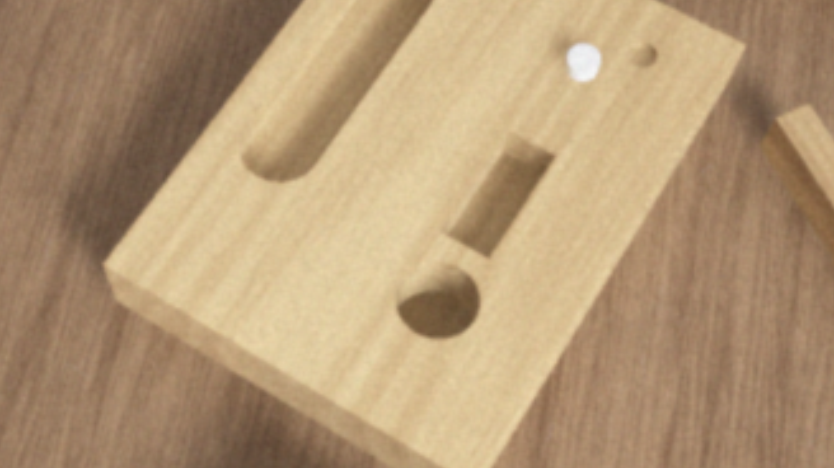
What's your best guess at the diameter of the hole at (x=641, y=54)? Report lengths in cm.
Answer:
1.2
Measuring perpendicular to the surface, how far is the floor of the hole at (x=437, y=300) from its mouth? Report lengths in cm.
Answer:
2.7
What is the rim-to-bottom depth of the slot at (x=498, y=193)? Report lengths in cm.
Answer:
1.6
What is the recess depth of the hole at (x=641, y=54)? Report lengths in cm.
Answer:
0.4
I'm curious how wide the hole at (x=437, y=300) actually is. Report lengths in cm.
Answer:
3.1
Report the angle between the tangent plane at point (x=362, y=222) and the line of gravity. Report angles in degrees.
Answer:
90
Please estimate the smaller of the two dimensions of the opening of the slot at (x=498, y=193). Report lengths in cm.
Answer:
2.1
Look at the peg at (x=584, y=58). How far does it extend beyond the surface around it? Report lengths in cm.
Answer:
0.6
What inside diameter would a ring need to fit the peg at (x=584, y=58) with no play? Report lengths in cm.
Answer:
1.2
